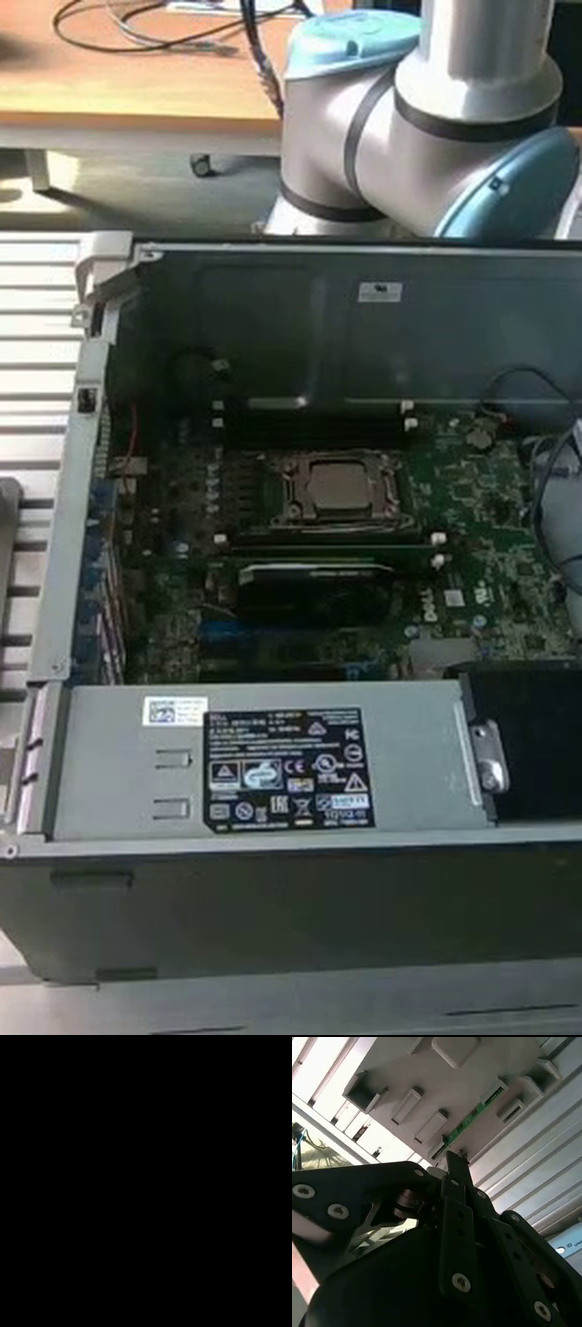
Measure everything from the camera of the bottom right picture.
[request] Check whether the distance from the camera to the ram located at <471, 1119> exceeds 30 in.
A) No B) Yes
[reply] A
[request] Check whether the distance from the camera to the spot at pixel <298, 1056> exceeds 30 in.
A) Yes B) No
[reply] B
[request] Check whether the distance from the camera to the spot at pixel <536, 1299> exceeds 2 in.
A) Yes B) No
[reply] A
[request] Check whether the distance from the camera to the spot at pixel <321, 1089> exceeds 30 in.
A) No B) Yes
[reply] A
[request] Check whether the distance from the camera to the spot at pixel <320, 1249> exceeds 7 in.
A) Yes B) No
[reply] B
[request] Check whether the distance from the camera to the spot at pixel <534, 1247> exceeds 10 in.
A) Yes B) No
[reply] B
